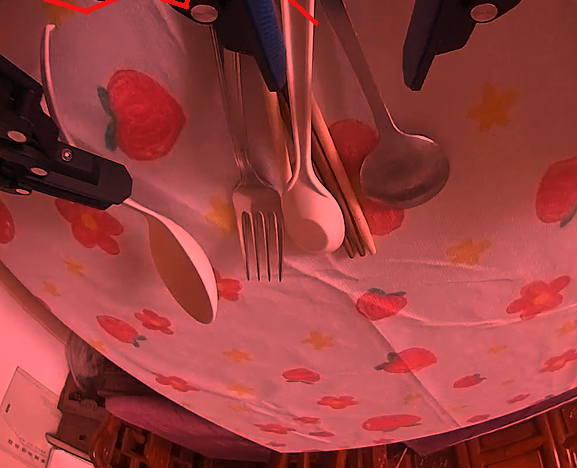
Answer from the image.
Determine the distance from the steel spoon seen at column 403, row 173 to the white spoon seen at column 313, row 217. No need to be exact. 5 cm
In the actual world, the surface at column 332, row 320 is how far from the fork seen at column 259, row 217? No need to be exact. 11 cm
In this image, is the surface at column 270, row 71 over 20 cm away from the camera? No
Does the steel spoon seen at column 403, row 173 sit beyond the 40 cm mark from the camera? No
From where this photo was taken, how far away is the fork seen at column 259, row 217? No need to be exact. 19 cm
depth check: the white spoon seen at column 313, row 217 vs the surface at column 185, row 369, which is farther The surface at column 185, row 369
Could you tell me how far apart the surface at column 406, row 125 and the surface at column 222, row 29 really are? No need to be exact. 10 cm
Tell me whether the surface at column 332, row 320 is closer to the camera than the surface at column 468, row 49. No
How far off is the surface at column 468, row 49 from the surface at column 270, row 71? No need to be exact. 9 cm
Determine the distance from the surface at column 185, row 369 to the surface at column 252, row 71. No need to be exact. 32 cm
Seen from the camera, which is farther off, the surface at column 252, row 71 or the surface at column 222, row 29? The surface at column 252, row 71
